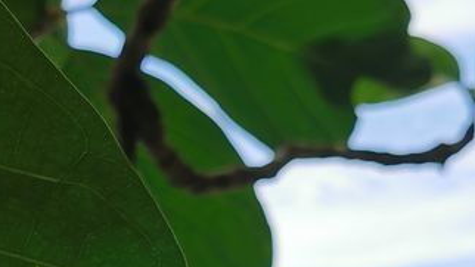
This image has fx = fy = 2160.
[request] Range to the bare branch located at x=297, y=152?
[reply] ~80.7 cm
